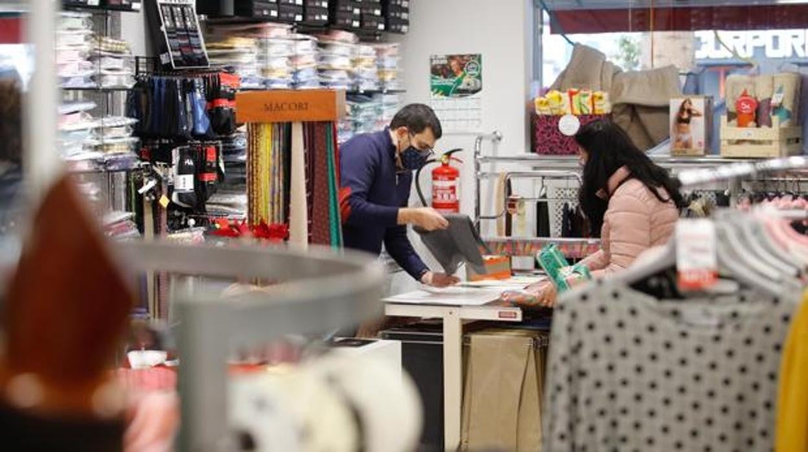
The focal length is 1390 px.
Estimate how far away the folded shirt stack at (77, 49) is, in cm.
644.1
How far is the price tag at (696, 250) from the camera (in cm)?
254.5
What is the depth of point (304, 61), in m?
8.617
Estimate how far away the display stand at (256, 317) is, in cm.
155.0
